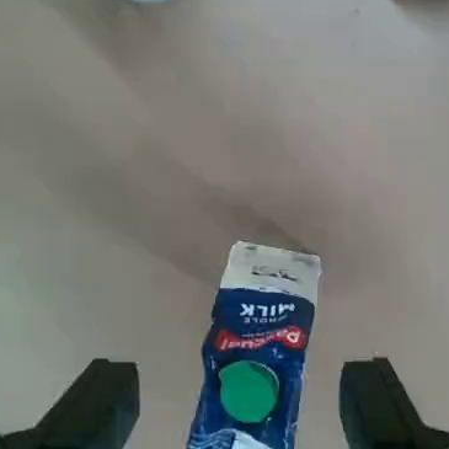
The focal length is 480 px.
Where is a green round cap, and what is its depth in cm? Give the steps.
Location: (249, 383)
Endpoints: (249, 361), (249, 422)
Size in the image = 422 − 361 = 61 px
Real size ≈ 3.5 cm
Depth = focal length × real size ÷ size in the image = 480 × 3.5 ÷ 61 = 27.5 cm
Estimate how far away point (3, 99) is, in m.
0.42
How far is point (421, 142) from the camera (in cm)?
39.7
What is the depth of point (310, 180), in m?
0.42
